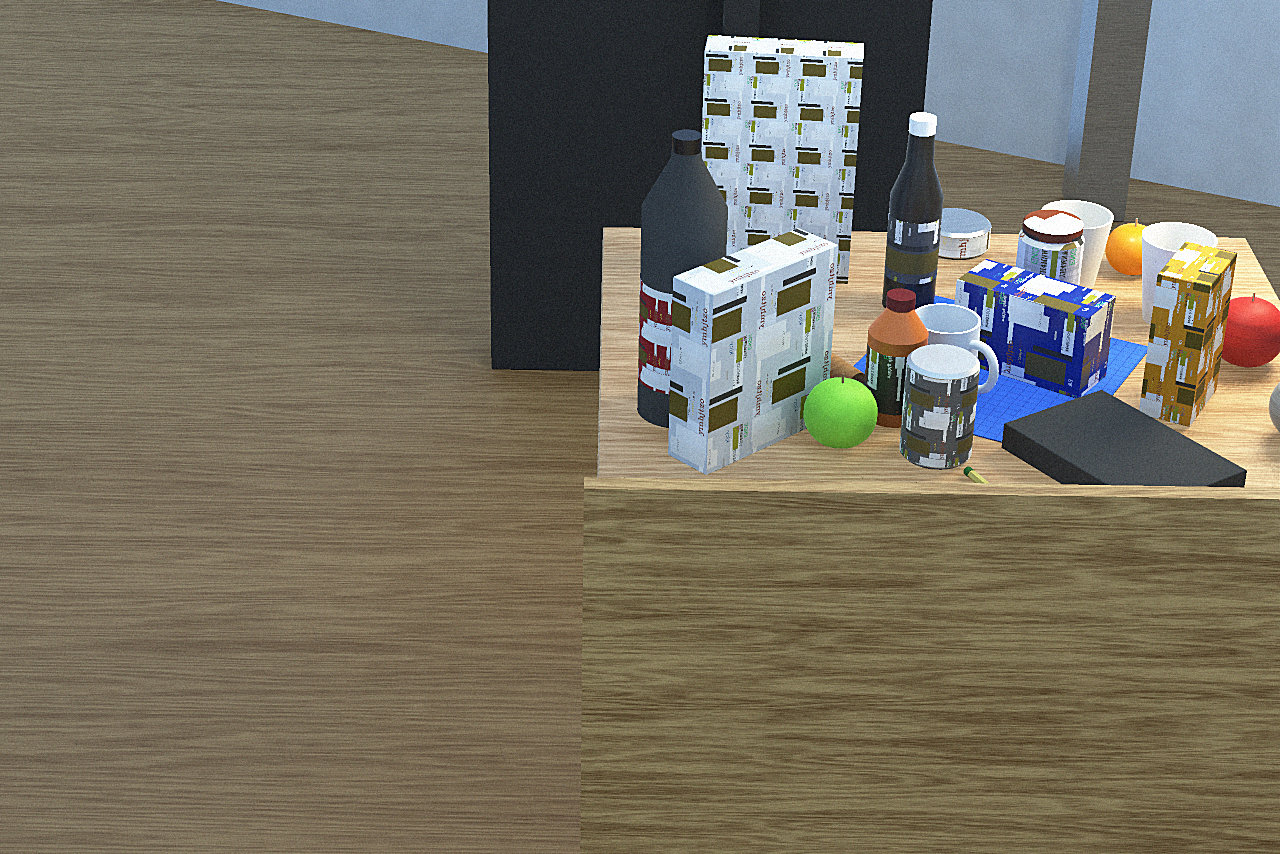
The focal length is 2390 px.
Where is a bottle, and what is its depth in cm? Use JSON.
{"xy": [915, 217], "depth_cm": 268.6}
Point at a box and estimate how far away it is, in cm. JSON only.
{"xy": [783, 137], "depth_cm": 274.0}
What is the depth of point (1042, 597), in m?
2.139
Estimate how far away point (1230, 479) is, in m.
2.377
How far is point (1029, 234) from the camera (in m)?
2.684
